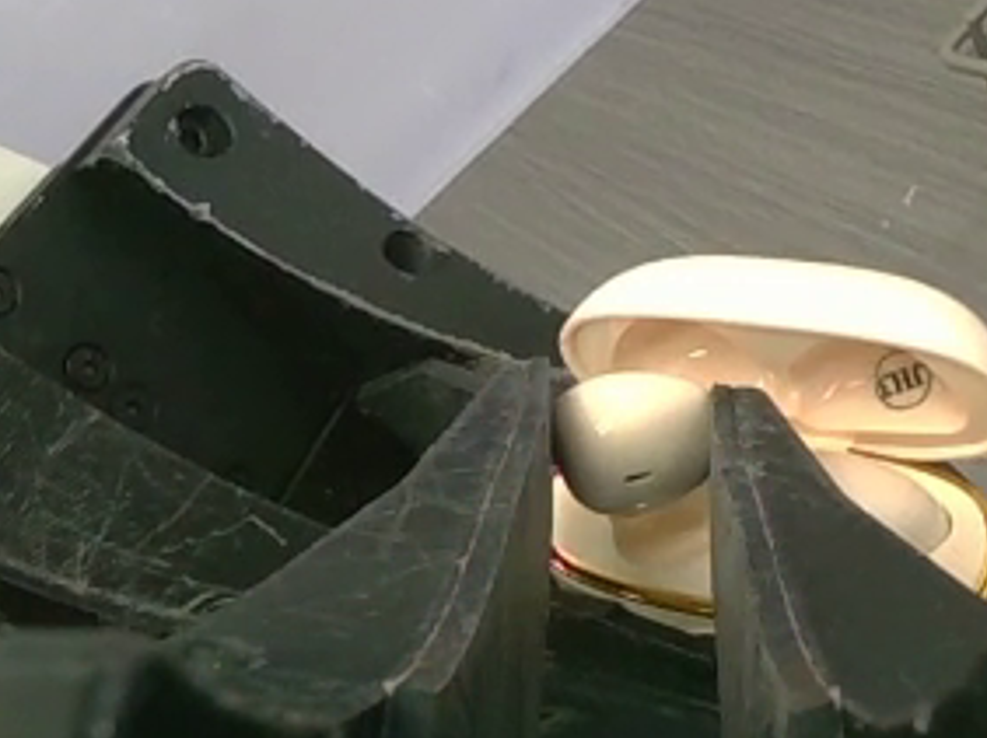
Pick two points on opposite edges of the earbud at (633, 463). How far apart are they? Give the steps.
Actual size ≈ 1.5 cm
Opposite edges: (633, 375), (633, 512)
Apparent size = 512 - 375 = 137 px
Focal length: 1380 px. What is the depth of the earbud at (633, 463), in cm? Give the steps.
Distance from the camera = focal length * actual size / apparent size = 1380 * 1.5 / 137 = 15.1 cm
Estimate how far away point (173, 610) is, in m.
0.154
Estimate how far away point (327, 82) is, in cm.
73.1
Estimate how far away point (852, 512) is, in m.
0.104
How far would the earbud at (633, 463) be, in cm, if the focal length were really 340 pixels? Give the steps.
Distance from the camera = focal length * actual size / apparent size = 340 * 1.5 / 137 = 3.7 cm
